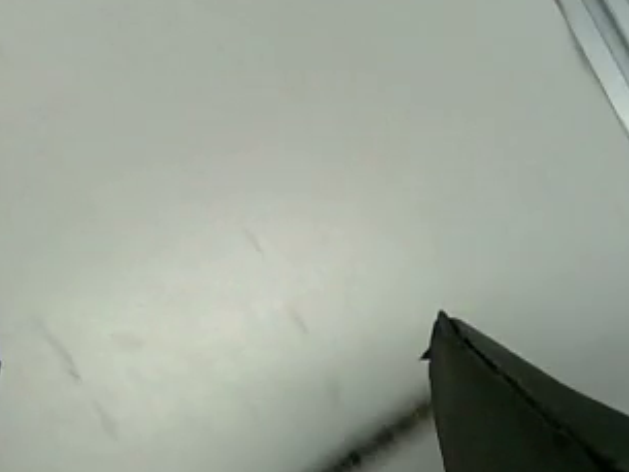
Give the depth of the spot at pixel (141, 326) relative to the camera.
(A) 202 millimetres
(B) 376 millimetres
Answer:
(B)
Could you work out the distance between the spot at pixel (277, 221) and the spot at pixel (533, 304)?
(A) 56 millimetres
(B) 120 millimetres
Answer:
(B)
Where along the depth axis is the spot at pixel (452, 104), counting from the camera?
(A) 379 millimetres
(B) 271 millimetres
Answer:
(A)
Please compute the straight-line distance between the spot at pixel (625, 56) and the spot at pixel (141, 326).
(A) 132 millimetres
(B) 68 millimetres
(C) 259 millimetres
Answer:
(C)
What's the depth to the spot at pixel (625, 56)?
(A) 236 millimetres
(B) 388 millimetres
(C) 88 millimetres
(D) 144 millimetres
Answer:
(B)
What's the range from the camera to the spot at pixel (411, 69)?
(A) 382 millimetres
(B) 605 millimetres
Answer:
(A)
Let me know the depth of the spot at pixel (508, 126).
(A) 127 millimetres
(B) 218 millimetres
(C) 376 millimetres
Answer:
(C)
Depth of the spot at pixel (277, 221) from the viewer?
(A) 89 millimetres
(B) 184 millimetres
(C) 779 millimetres
(D) 378 millimetres
Answer:
(D)
